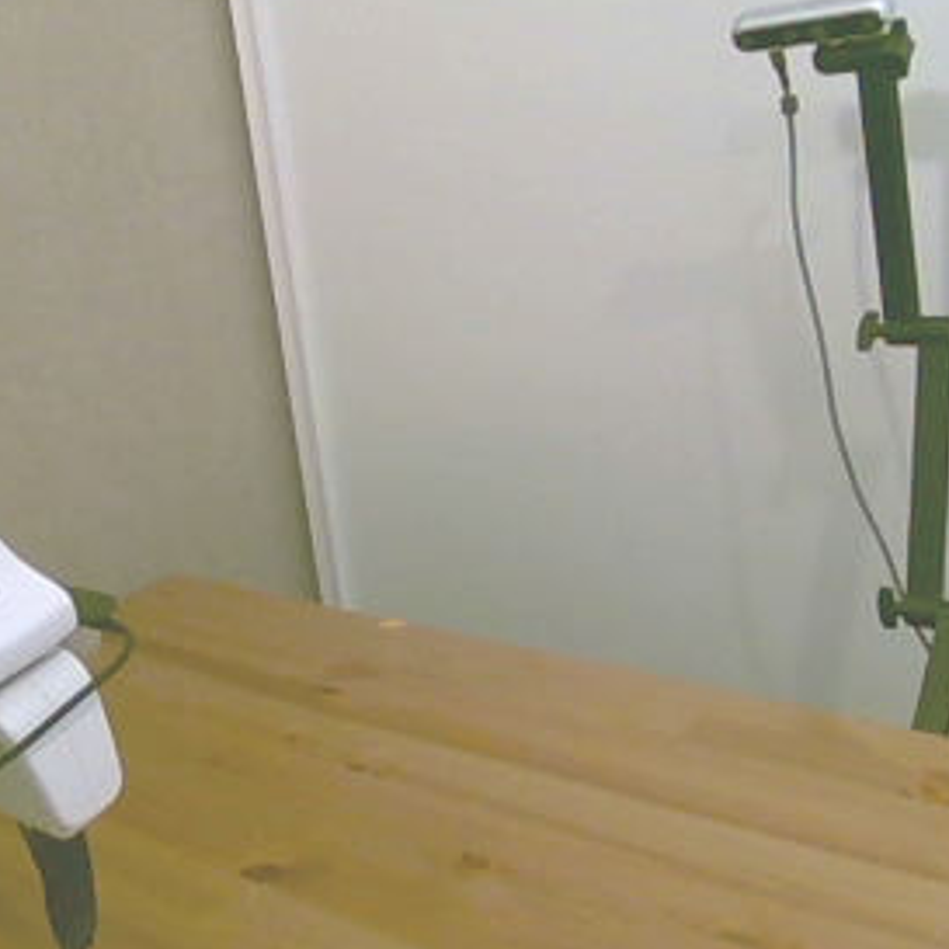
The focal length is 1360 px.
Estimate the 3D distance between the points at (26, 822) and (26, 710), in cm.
8.4
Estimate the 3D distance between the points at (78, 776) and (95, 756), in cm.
1.2
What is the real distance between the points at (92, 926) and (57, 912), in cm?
3.0
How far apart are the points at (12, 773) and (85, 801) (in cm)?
3.7
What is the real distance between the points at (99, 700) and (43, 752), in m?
0.035
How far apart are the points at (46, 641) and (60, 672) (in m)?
0.016
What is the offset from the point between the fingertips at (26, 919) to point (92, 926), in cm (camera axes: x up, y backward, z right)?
0.7, 2.9, 4.1
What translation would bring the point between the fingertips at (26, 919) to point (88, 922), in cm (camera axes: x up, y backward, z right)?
1.0, 3.2, 3.9
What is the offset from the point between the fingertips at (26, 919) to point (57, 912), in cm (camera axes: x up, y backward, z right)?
2.2, 5.3, 2.9
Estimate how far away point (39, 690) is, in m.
0.594
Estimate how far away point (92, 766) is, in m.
0.607
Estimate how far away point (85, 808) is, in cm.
60.5
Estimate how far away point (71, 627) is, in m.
0.609
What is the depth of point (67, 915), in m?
0.664
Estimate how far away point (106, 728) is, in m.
0.613
